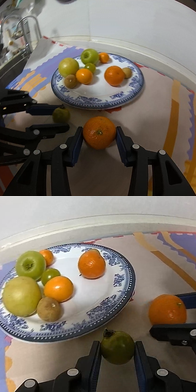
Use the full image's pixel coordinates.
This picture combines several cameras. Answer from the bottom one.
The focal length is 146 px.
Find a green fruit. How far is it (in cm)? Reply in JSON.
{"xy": [117, 349], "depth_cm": 10.8}
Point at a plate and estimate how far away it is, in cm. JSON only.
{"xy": [124, 280], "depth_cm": 19.6}
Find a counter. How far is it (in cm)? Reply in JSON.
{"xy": [166, 280], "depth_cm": 22.3}
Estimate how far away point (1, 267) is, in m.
0.221
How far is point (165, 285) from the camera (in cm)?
21.4
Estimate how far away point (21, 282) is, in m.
0.136
